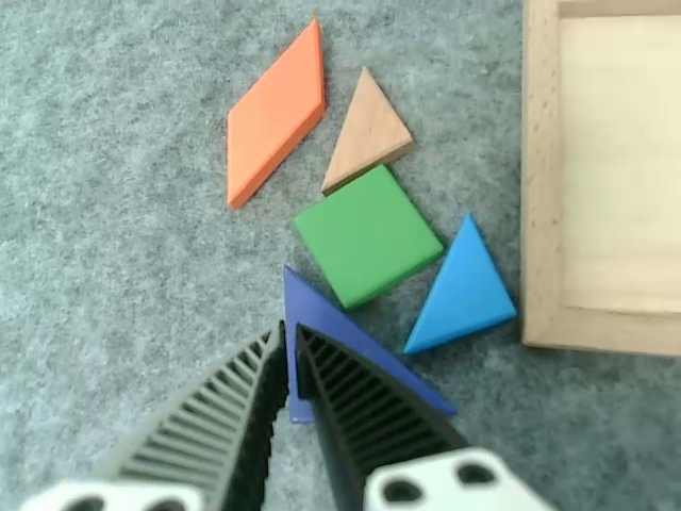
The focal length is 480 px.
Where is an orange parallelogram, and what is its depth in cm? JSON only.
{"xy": [275, 113], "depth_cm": 17.0}
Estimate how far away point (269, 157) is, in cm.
16.4
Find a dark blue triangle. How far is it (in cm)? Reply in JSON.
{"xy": [330, 320], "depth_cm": 13.9}
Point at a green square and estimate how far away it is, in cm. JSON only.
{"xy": [366, 237], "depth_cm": 14.8}
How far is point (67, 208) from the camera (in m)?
0.178
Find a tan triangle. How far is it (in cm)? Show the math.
Location: (366, 132)
Edges: (340, 129), (405, 152)
Size in the image = √((405 − 340)² + (152 − 129)²) = 69 px
True size ≈ 2.4 cm
Distance from the camera = focal length × true size ÷ size in the image = 480 × 2.4 ÷ 69 = 16.7 cm
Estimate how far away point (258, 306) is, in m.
0.161
